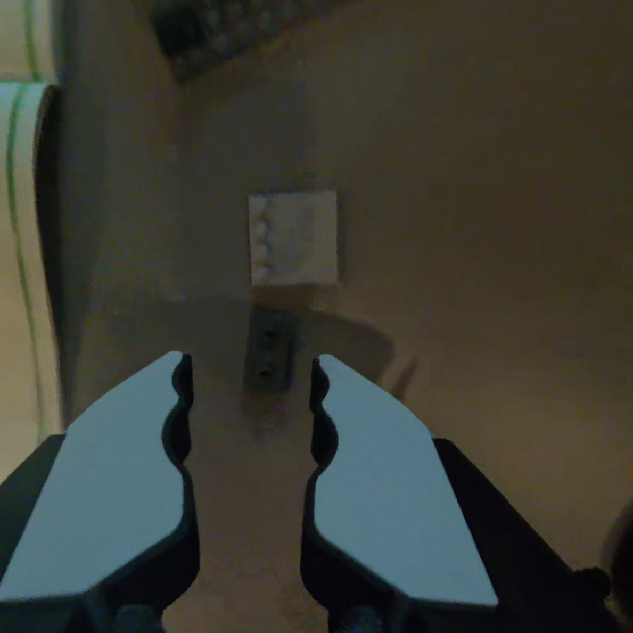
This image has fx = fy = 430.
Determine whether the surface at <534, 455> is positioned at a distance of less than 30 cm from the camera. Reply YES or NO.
YES
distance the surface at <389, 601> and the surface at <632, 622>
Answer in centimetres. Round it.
approx 17 cm
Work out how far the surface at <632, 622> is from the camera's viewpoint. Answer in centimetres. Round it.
Roughly 17 cm.
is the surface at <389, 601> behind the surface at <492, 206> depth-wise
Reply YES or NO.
NO
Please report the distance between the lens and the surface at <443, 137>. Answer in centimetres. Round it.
Maybe 17 cm.
